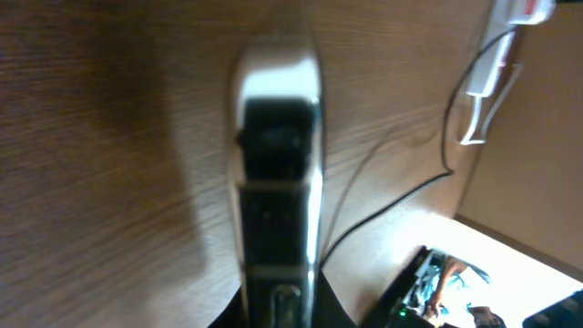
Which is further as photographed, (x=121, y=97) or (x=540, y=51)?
(x=540, y=51)

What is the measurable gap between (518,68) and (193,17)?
880 mm

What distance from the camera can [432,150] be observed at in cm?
42.0

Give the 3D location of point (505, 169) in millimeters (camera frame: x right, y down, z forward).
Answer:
(583, 12, 803)

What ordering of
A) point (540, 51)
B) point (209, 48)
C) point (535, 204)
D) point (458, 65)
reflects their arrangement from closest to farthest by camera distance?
point (209, 48) → point (458, 65) → point (540, 51) → point (535, 204)

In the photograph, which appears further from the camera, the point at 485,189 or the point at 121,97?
the point at 485,189

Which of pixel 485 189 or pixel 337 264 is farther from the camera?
pixel 485 189

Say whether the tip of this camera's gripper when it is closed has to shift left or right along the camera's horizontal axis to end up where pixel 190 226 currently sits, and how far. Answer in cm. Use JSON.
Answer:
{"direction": "left", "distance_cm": 4.8}

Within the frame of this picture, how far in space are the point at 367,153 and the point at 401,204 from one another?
16.8 centimetres

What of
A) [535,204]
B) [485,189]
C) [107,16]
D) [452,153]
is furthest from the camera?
[485,189]

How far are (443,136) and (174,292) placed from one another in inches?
16.49

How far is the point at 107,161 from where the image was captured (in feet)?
0.344

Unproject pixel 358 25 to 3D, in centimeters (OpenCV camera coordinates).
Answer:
(4.3, -8.9, 18.9)

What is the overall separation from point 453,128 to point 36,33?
0.507 meters

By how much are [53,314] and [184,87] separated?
98mm

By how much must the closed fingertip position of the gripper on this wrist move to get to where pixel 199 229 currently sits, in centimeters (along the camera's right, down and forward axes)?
(-4.5, -0.1, 5.2)

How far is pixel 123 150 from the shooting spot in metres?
0.108

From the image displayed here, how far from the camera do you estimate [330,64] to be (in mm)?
181

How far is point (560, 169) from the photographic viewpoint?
28.26 inches

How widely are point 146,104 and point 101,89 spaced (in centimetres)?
1.5

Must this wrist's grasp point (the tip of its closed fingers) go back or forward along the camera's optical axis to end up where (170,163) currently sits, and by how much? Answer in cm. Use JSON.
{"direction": "forward", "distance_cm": 2.9}

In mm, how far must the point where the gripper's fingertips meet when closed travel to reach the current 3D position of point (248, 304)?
36

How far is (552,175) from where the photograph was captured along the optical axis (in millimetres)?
732

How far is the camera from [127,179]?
11.2 centimetres

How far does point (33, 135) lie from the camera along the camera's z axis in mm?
87

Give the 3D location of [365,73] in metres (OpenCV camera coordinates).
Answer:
(0.053, -0.066, 0.215)

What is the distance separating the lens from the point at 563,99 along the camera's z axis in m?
0.688
